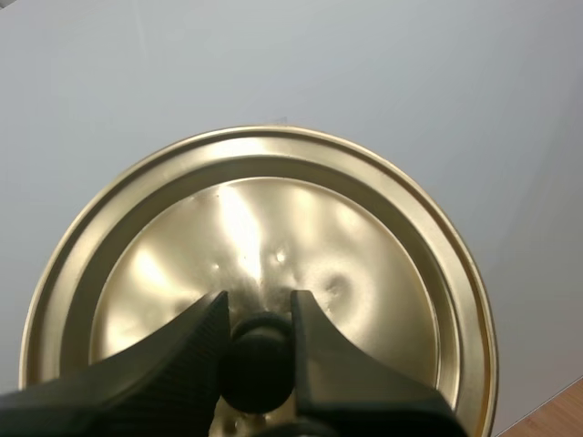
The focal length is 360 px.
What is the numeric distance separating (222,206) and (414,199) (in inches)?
2.90

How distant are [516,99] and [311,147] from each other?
392mm

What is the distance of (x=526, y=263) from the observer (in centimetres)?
47.3

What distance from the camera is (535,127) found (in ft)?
1.396

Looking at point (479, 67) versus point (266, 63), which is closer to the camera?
point (266, 63)

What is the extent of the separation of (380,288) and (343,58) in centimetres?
29.9

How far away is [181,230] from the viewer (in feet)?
0.466

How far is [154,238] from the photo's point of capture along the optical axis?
0.144m

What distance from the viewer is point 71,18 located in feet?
1.038

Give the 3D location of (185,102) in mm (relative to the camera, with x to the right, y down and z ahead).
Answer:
(-110, -112, 344)

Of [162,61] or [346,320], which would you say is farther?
[162,61]

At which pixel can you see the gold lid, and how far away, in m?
(363, 264), 0.139 m

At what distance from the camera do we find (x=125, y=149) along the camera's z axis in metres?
0.344

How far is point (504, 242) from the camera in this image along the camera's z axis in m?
0.457

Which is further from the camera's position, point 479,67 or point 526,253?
point 526,253

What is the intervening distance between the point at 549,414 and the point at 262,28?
66.8 cm

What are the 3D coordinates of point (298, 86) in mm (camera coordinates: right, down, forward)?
(0, -134, 362)

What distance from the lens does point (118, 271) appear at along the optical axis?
143 mm
